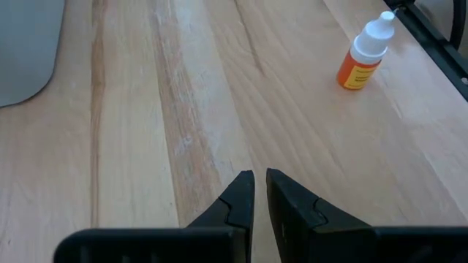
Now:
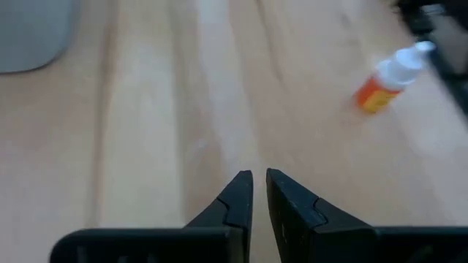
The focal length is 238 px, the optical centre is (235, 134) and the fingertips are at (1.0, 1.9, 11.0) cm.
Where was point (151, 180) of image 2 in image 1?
[144, 182]
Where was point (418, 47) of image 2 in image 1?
[383, 17]
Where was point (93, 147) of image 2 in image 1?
[89, 156]
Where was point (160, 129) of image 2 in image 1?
[149, 133]
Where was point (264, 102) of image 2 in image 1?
[247, 94]
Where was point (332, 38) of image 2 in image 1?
[309, 23]
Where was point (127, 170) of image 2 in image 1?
[122, 175]
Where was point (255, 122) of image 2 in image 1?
[239, 114]
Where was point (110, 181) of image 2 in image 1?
[107, 186]
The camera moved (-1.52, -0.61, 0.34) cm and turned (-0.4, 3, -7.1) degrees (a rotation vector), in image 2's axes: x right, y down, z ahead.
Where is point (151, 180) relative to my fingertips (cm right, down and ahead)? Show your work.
In image 1: (144, 182)
Lens distortion: small
With the camera's turn undone = (144, 182) rotated by (0.4, -3, 7.1) degrees = (124, 169)
Disparity in x = 124 - 151 = -27 px
Pixels from centre = 124 - 235 = -111 px
Depth = (focal length · move right - pixels from centre · move ahead) / disparity = (238 · (-1.52) - (-111) · 0.34) / (-27) = (-361.76 - (-37.74)) / (-27) = -324.02 / (-27) = 12.0 cm
Right of the camera = (x - centre x) · depth / focal length = (151 - 235) · 12.0 / 238 = -4.2 cm
Down from the camera = (y - centre y) · depth / focal length = (180 - 134) · 12.0 / 238 = 2.3 cm
Offset = (right, down, depth) - fingertips = (-4.2, 2.3, 12.0) - (1.0, 1.9, 11.0) = (-5.2, 0.4, 1.0) cm
Between the fingers? no
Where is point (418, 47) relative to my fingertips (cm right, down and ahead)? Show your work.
In image 1: (383, 17)
Lens distortion: small
With the camera's turn undone = (383, 17) rotated by (0.4, -3, 7.1) degrees = (380, 37)
Disparity in x = 380 - 418 = -38 px
Pixels from centre = 380 - 235 = 145 px
Depth = (focal length · move right - pixels from centre · move ahead) / disparity = (238 · (-1.52) - 145 · 0.34) / (-38) = (-361.76 - 49.3) / (-38) = -411.06 / (-38) = 10.8 cm
Right of the camera = (x - centre x) · depth / focal length = (418 - 235) · 10.8 / 238 = 8.3 cm
Down from the camera = (y - centre y) · depth / focal length = (47 - 134) · 10.8 / 238 = -3.9 cm
Offset = (right, down, depth) - fingertips = (8.3, -3.9, 10.8) - (1.0, 1.9, 11.0) = (7.3, -5.8, -0.2) cm
Between the fingers? no
